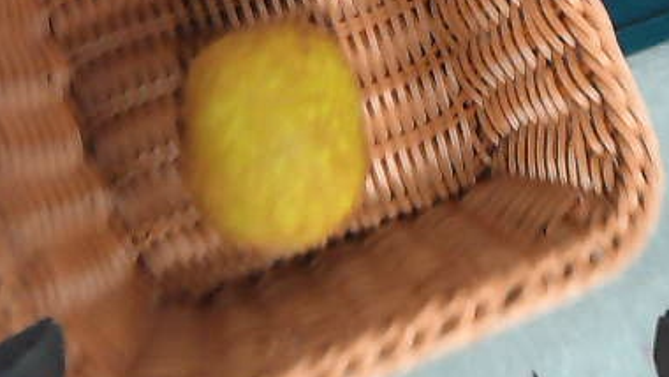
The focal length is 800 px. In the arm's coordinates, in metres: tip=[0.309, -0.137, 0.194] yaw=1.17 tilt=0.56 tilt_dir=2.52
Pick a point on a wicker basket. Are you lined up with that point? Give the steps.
Wicker basket: pixel (39, 46)
Going straight down, the gripper lands at: (314, 318)
Offset right in the picture ≈ -0.089 m
Offset up in the picture ≈ 0.088 m
Picture right, in the arm's axes = (cos(yaw), sin(yaw)) = (cos(1.17), sin(1.17)) = (0.390, 0.921)
Picture up, in the arm's axes = (-sin(yaw), cos(yaw)) = (-0.921, 0.390)
Move = offset right × picture right + offset up × picture up = -0.089 × (0.390, 0.921) + 0.088 × (-0.921, 0.390) = (-0.116, -0.048) m
Goal = tip + move = (0.309, -0.137) + (-0.116, -0.048) = (0.193, -0.185) m
Length of the move = √((-0.116)² + (-0.048)²) = 0.126 m
Lined up (within 0.02 m)? 0.126 ≥ 0.02, so no
